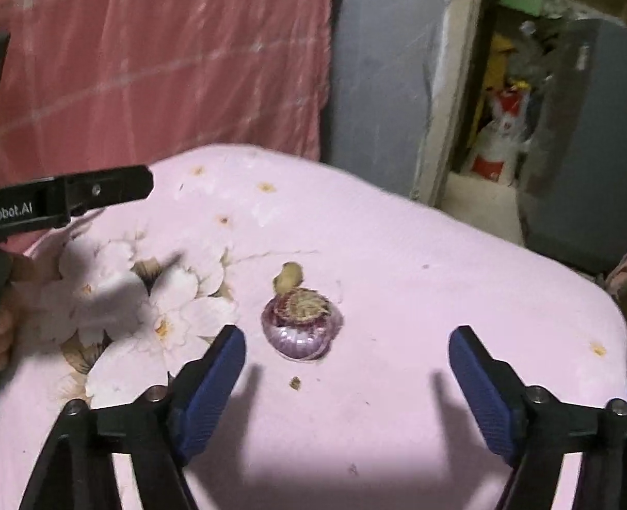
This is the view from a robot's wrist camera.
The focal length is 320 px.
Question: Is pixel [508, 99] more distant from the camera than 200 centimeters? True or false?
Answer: False.

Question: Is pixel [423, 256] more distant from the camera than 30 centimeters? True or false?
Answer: False.

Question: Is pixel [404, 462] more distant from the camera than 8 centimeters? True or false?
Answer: True.

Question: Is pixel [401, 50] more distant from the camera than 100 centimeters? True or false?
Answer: False.

